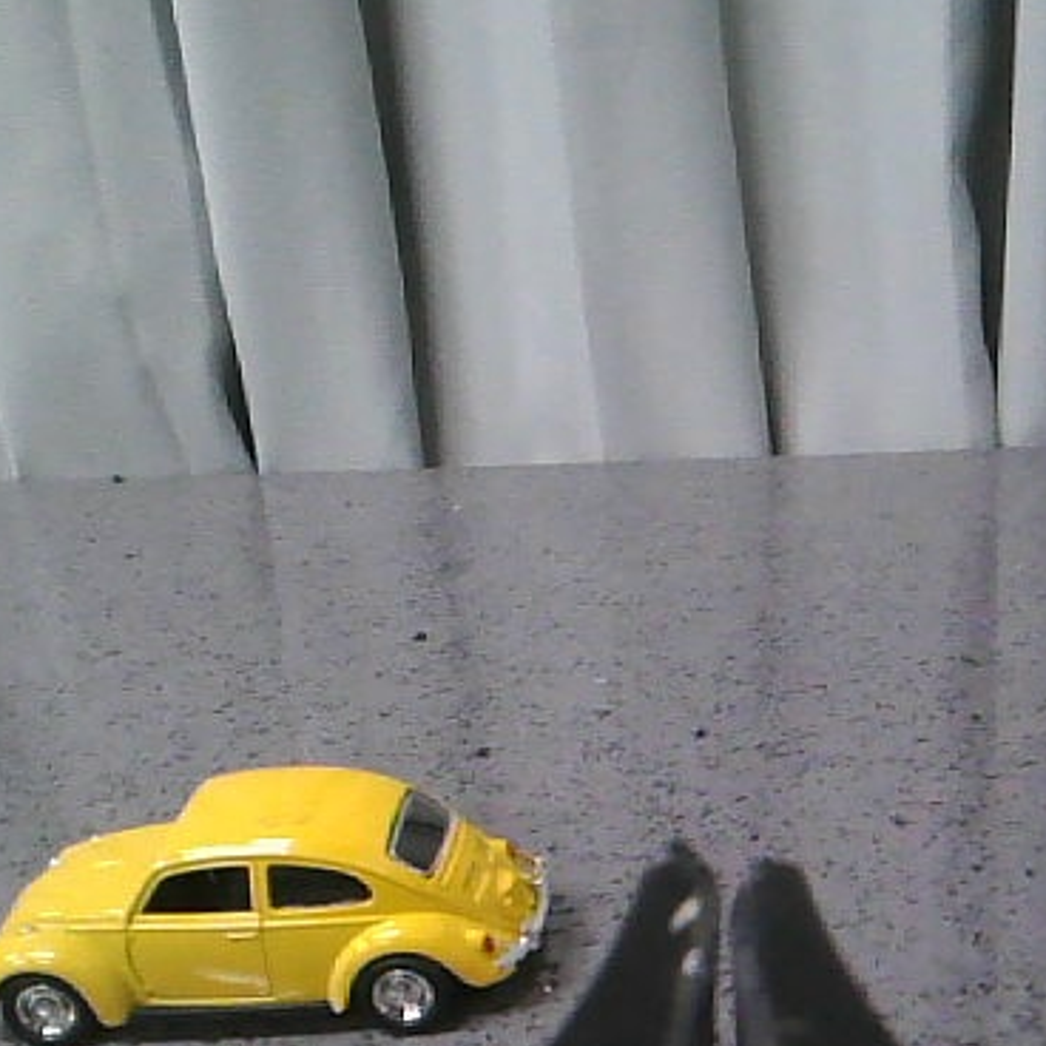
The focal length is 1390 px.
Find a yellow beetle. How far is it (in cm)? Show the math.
Pixel: (331, 888)
Endpoints: (7, 915), (546, 889)
Size in pixels = √((546 − 7)² + (915 − 889)²) = 540 px
Actual size ≈ 10.4 cm
Distance = focal length × actual size / size in pixels = 1390 × 10.4 / 540 = 26.8 cm
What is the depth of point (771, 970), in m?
0.09
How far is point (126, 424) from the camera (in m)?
0.65
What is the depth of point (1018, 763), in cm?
36.1
